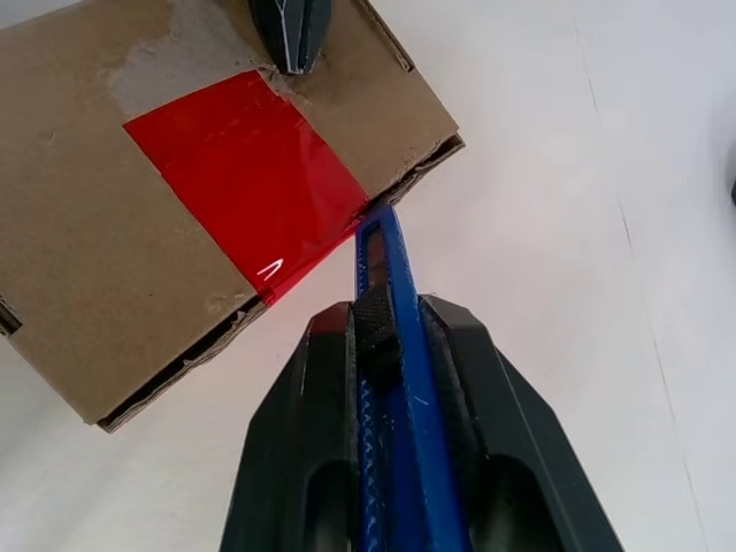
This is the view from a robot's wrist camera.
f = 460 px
camera-to-spot at [235, 46] distance (centimetres) ... 12.9
the blue cutter at [389, 346] depth (centimetres) ... 7.7
the spot at [475, 326] depth from viewpoint (centimetres) ... 7.7
dist the blue cutter at [389, 346] to the spot at [475, 326] (centimetres) ... 1.5
the spot at [723, 174] minus the spot at [404, 274] depth (centimetres) ... 25.3
